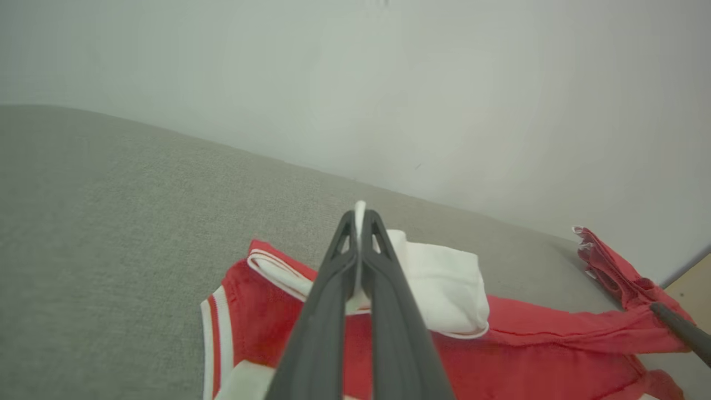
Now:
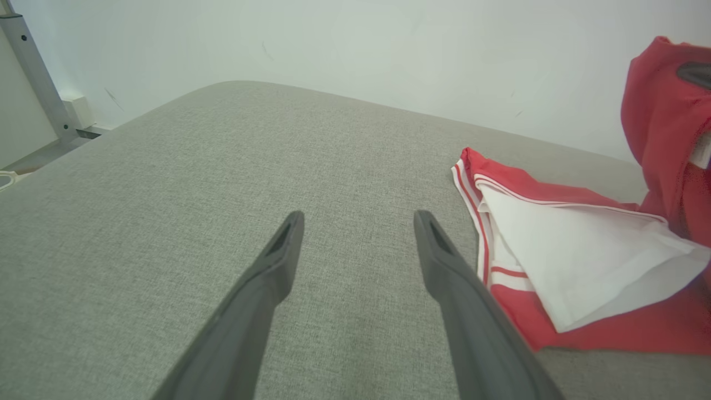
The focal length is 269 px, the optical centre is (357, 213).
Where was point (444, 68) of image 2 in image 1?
[341, 114]
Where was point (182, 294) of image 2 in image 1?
out of view
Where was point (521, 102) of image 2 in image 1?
[419, 157]
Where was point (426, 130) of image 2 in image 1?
[310, 216]
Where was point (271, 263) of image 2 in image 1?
moved
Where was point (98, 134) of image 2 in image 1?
out of view
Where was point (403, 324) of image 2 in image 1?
out of view
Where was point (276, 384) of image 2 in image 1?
out of view
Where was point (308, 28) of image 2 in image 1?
[166, 39]
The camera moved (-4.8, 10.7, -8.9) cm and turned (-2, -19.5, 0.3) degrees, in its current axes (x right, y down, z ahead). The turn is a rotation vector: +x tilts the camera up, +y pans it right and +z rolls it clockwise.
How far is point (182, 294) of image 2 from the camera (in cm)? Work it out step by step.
Match in image 1: out of view, so can't triangulate
Depth ~ 16.2 cm
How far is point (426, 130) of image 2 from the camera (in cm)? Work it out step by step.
Match in image 1: (310, 216)
Lens distortion: small
Corrected for the turn = (310, 216) rotated by (2, 19.5, -0.3) degrees = (402, 207)
Parallax in y = 207 - 130 = 77 px
Pixels from centre = 207 - 213 = -6 px
Depth = (focal length * move down - pixels from centre * move ahead) / parallax = (269 * 10.7 - (-6) * (-8.9)) / 77 = (2878.3 - 53.4) / 77 = 2824.9 / 77 = 36.7 cm
